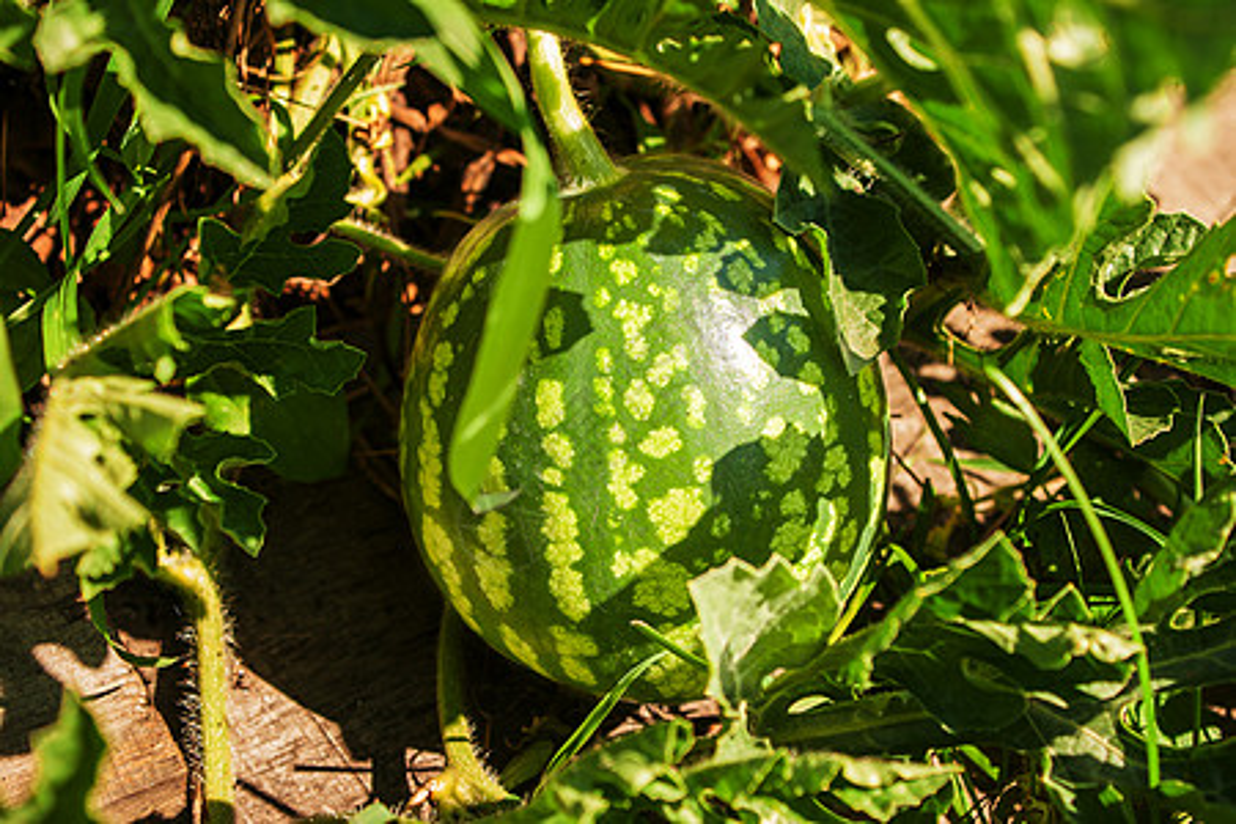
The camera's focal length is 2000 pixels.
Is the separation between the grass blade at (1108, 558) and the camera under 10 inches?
No

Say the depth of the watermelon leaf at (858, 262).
23.6 inches

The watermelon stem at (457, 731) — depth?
26.2 inches

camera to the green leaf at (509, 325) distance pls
19.1 inches

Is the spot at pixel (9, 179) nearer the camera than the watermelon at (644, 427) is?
No

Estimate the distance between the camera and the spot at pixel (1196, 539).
21.8 inches

